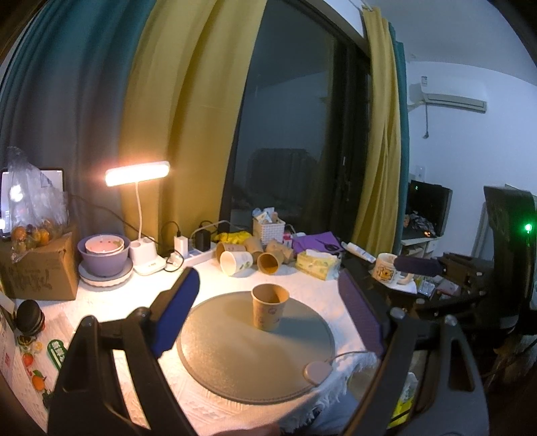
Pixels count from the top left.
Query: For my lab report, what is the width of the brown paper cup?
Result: 5.9 cm
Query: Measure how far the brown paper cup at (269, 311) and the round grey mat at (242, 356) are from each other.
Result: 10.0 cm
